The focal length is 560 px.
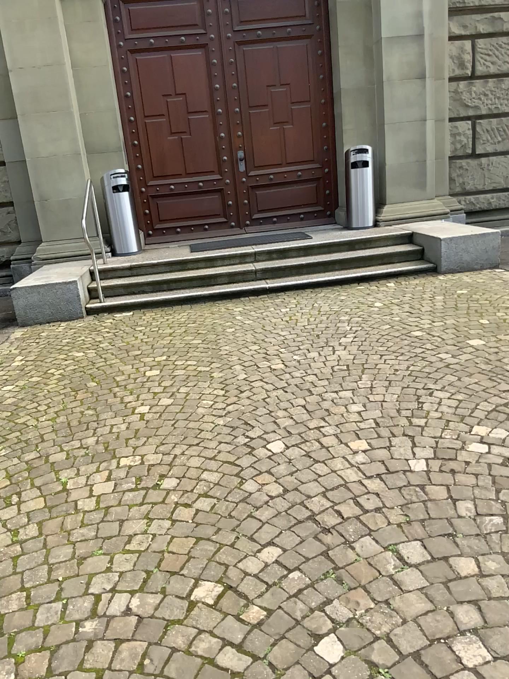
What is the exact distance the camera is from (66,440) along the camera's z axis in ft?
10.4

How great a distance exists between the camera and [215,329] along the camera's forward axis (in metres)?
4.99

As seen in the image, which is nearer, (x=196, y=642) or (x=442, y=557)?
(x=196, y=642)

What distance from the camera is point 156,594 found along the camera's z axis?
1945 mm

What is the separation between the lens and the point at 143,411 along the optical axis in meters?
3.44

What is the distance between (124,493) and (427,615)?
4.61 feet

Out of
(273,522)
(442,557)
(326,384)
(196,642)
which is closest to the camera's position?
(196,642)

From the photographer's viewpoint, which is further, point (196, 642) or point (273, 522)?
point (273, 522)

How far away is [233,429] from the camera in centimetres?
309

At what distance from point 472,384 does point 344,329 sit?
1.45m

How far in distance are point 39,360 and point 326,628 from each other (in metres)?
3.60

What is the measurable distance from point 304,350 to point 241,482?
1779 millimetres

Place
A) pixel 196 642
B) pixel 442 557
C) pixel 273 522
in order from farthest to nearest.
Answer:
pixel 273 522, pixel 442 557, pixel 196 642

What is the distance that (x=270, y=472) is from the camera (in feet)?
8.65

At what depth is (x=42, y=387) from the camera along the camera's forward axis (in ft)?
13.3

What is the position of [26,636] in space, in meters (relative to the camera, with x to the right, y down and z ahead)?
(-0.74, 0.99, 1.83)

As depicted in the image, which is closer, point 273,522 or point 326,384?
point 273,522

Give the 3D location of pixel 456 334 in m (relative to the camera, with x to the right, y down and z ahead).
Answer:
(1.48, 0.02, 4.13)

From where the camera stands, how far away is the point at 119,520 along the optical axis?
2.39 m

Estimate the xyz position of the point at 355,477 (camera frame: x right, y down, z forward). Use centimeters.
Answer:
(45, 65, 251)

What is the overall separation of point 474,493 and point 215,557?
3.54 feet

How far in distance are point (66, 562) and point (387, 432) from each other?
161 centimetres

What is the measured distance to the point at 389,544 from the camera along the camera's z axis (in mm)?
2068
